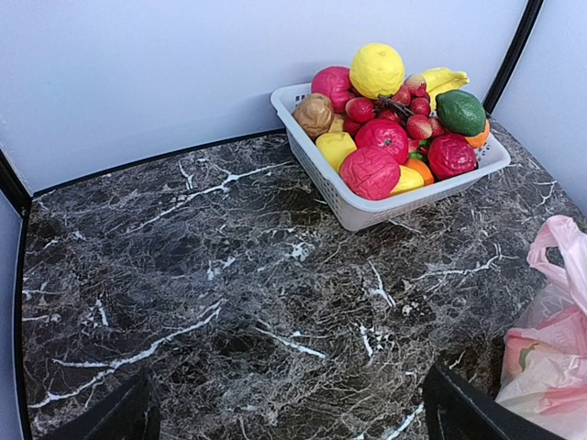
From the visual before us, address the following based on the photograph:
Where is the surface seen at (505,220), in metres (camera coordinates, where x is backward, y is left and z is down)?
(-0.480, -0.405, -0.001)

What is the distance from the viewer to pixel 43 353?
0.284 metres

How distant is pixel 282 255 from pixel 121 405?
339mm

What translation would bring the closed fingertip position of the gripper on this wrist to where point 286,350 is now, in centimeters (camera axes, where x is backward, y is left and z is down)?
(-23.7, 0.1, 9.0)

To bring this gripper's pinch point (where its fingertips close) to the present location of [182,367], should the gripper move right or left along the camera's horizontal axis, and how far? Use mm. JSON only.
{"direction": "left", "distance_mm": 115}

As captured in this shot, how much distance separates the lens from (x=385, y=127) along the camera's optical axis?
0.380 m

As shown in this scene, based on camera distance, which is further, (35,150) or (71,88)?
(35,150)

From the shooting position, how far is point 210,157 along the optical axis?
50.8 cm

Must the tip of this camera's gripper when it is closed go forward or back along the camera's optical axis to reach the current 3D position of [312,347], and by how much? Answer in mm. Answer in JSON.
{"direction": "forward", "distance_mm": 241}

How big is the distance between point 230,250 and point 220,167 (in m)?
0.159

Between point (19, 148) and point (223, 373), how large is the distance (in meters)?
0.479

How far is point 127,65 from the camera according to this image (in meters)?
0.380

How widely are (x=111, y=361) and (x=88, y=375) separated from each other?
0.035m

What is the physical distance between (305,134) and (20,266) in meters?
0.467

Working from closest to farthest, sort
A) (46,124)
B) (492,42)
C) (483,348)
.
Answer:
(483,348), (46,124), (492,42)

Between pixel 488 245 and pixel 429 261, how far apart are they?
0.428 feet

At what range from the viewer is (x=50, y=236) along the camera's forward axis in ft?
1.265

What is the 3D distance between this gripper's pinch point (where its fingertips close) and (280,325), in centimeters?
26.3

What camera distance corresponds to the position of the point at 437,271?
406 mm

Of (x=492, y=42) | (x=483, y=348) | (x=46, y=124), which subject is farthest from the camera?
(x=492, y=42)

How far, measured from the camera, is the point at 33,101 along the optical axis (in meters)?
0.344

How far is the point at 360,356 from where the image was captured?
330mm

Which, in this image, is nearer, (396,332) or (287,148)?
(396,332)

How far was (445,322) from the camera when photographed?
0.359 m

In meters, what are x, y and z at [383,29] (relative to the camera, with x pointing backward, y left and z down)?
(-0.489, -0.182, -0.354)

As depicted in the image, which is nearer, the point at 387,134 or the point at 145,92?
the point at 387,134

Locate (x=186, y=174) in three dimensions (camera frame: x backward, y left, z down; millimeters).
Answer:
(-480, 157, -74)
